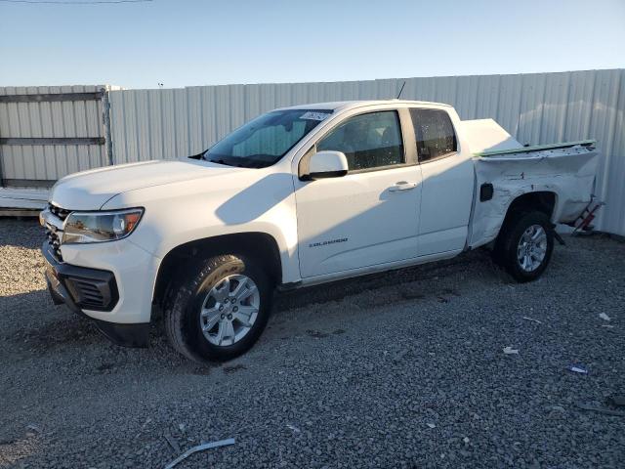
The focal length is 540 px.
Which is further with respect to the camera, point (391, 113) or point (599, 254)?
point (599, 254)

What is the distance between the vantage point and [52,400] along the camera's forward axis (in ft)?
11.4

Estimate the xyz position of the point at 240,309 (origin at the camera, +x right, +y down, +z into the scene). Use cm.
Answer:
(-53, 55, 399)

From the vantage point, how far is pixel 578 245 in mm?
7723

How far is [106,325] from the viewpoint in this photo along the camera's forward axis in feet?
11.7

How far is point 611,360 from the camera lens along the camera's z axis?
4016 millimetres

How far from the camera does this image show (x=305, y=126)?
4453mm

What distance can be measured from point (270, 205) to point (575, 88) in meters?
6.12

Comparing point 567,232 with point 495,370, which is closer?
point 495,370

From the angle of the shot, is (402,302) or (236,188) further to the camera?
(402,302)

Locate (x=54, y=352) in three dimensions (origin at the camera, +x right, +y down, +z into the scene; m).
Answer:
(-1.99, 0.91, 4.16)

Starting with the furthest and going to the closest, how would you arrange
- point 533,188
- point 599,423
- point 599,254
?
point 599,254
point 533,188
point 599,423

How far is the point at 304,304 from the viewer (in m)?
5.27

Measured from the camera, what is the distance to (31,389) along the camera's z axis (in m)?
3.62

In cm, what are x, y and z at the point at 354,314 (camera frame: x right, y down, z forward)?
(38, 73, 498)

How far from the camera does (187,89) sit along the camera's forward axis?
9.66 meters

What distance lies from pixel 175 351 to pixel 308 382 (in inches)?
46.5

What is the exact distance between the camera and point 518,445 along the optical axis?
2.94m

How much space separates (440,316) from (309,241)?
60.8 inches

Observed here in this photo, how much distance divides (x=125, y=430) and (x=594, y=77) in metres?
7.77

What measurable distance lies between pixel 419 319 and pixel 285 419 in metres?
2.01

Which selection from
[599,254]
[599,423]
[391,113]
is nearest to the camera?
[599,423]

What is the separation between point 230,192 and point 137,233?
2.33ft
